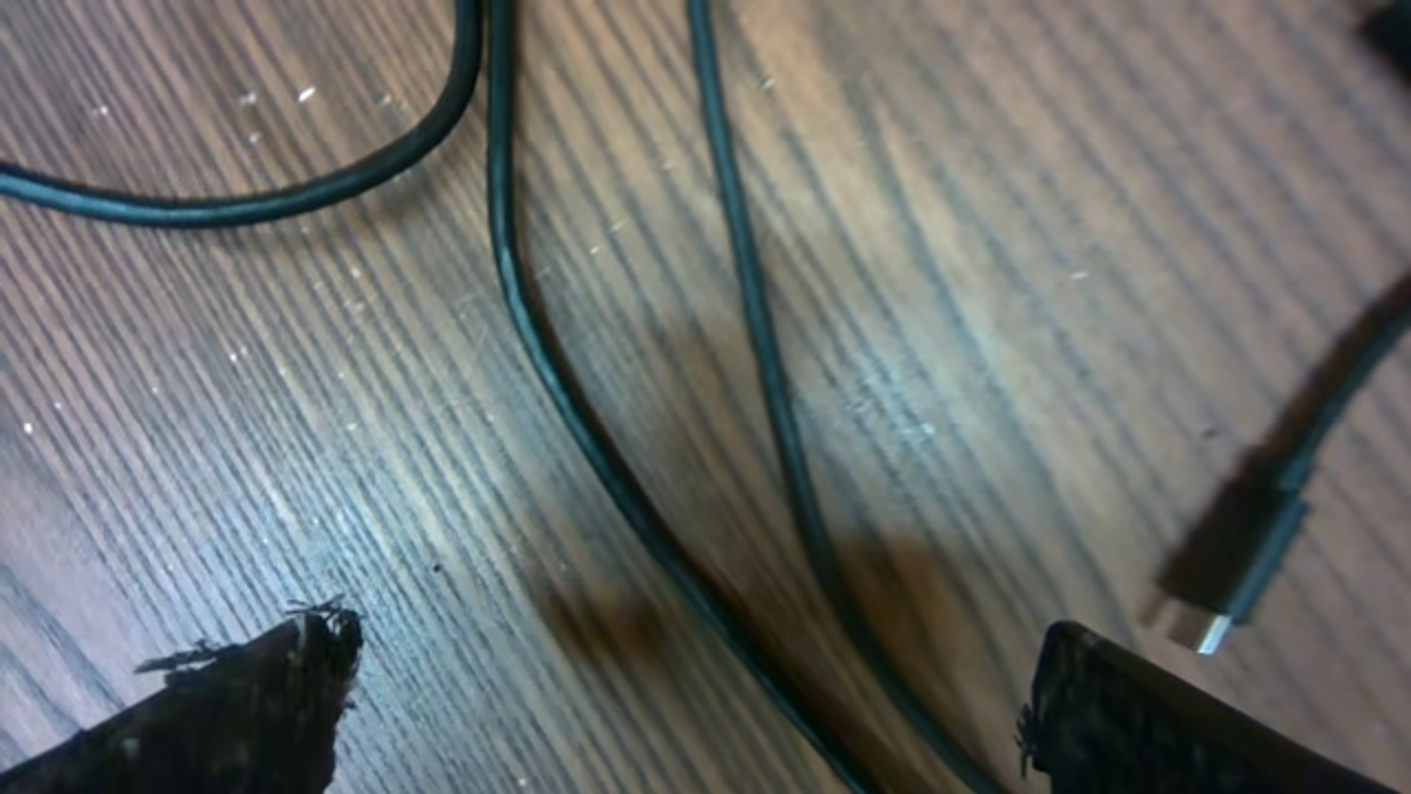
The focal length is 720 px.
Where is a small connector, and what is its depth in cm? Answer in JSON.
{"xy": [1222, 570], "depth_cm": 12.2}
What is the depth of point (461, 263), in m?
0.127
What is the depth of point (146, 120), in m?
0.129
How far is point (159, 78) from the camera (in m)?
0.129
